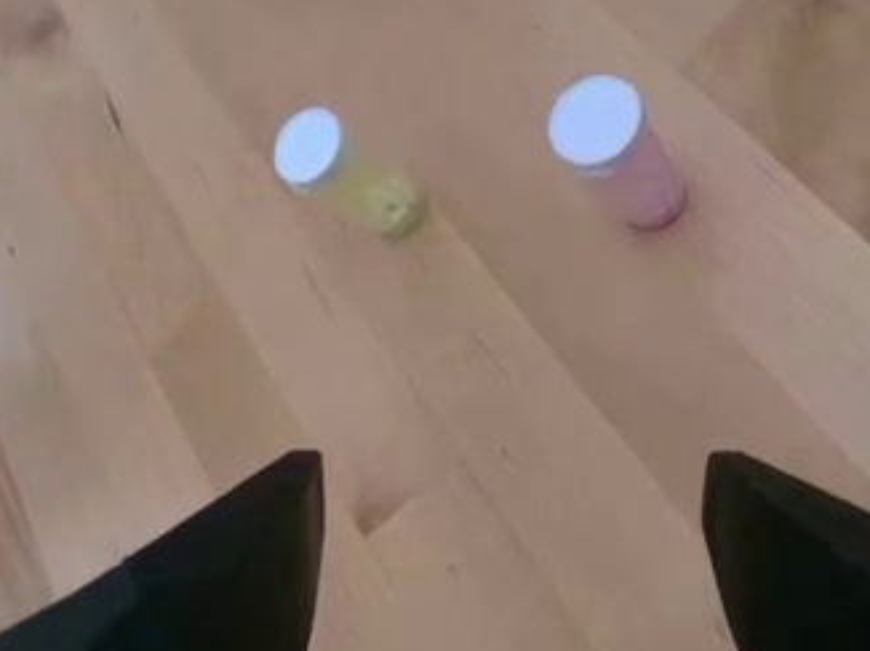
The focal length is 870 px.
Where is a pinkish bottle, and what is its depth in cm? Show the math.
Pixel: (601, 137)
Endpoints: (587, 186), (647, 129)
Apparent size = √((647 − 587)² + (186 − 129)²) = 83 px
True size ≈ 2.2 cm
Depth = focal length × true size ÷ apparent size = 870 × 2.2 ÷ 83 = 23.1 cm
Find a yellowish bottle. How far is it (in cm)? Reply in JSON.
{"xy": [324, 169], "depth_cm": 27.3}
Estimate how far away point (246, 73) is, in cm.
38.9
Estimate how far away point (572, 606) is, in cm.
26.7
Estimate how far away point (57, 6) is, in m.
0.47
